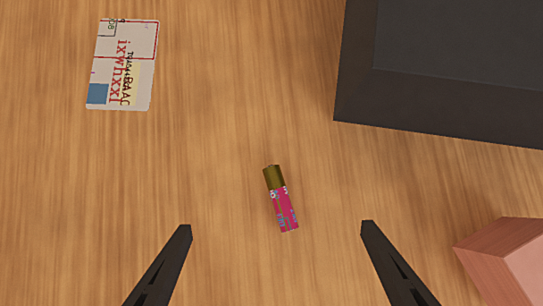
Input: Relative to the camera, is the battery @ (279, 198) farther off than the point at (41, 20)?
Output: No.
Input: Say the depth of the card @ (123, 64). Measure in centimetres.
Output: 24.1 cm.
Input: The point at (313, 41) is it farther from camera than the cube @ (513, 264)?
Output: Yes.
Input: Which is the more faraway one, the point at (73, 43) or the point at (269, 292)?
Output: The point at (73, 43).
Input: please estimate depth for the point at (289, 131)
Measure in centimetres.
Output: 23.1 cm.
Input: Report the point-to-point distance between the cube @ (513, 264) and the battery @ (279, 198). Measure in centimetres.
Output: 14.8 cm.
Input: What is the distance between the camera and the point at (465, 259), in centimetres?
Output: 20.4 cm.
Input: Estimate the distance that separates the point at (313, 41) and the card @ (123, 64). Measure in centimetres.
Output: 16.8 cm.
